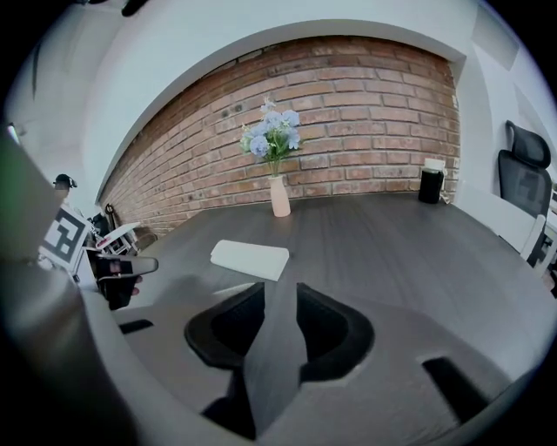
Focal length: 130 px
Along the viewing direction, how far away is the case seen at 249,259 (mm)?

230 mm

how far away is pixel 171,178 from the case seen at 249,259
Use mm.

873 mm

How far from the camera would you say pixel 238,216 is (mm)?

516 mm

